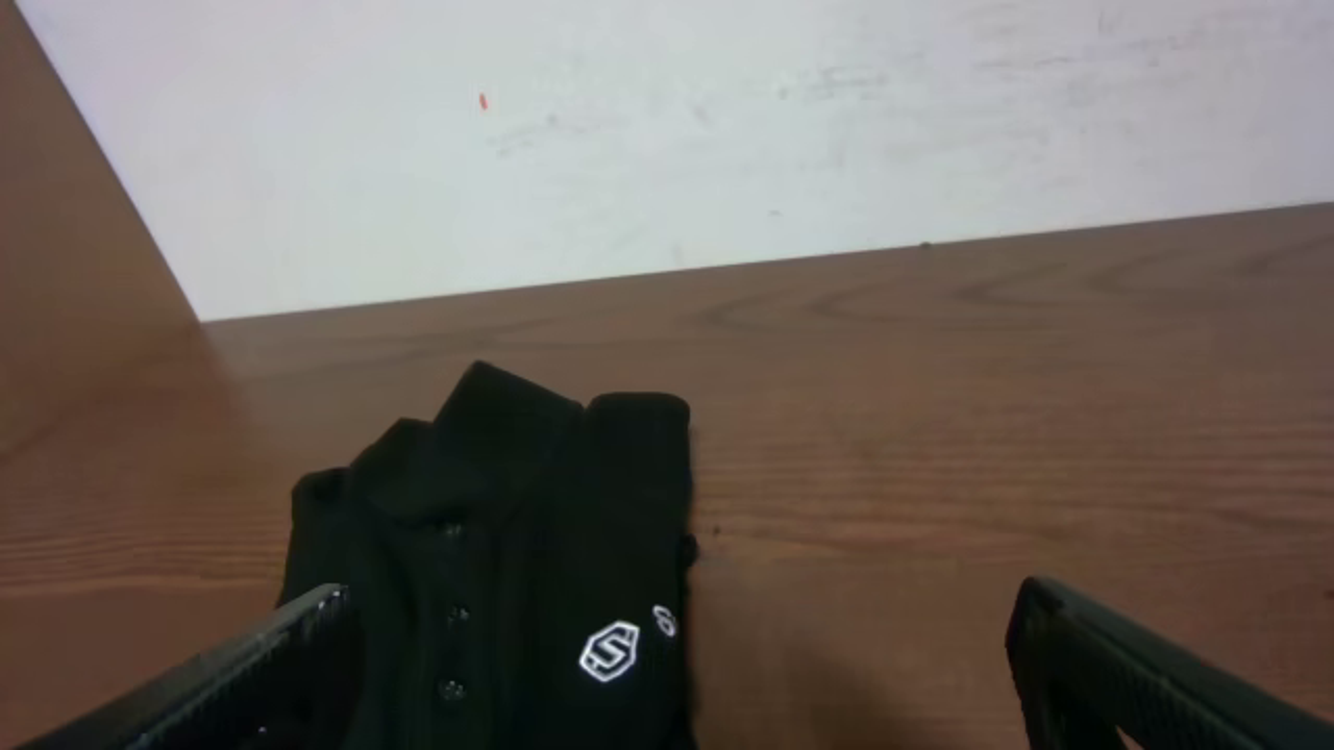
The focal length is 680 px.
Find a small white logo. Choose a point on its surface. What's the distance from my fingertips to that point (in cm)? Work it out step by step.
Where the fingertips would meet: pixel (664, 616), depth ≈ 9.5 cm
Small white logo: pixel (609, 648), depth ≈ 24.3 cm
Forward = object depth - fingertip depth = 24.3 - 9.5 = 14.8 cm
Right of the fingertips ≈ -2.1 cm
Down from the fingertips ≈ 6.4 cm
Distance = √(forward² + right² + down²) = √(14.8² + (-2.1)² + 6.4²) = 16.3 cm
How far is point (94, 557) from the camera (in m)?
0.387
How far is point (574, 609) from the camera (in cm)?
25.8
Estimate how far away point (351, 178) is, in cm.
60.0
